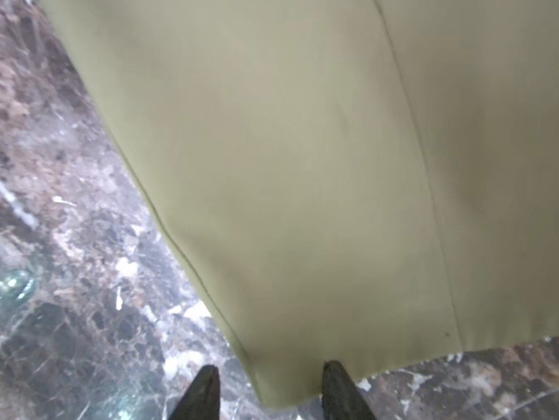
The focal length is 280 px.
pre-approach end effector alignment for the cloth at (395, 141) (metres; count right and up as positive) = +0.044, +0.066
forward distance from the jaw tips along the gripper's pointing direction to the cloth (metres) = 0.035
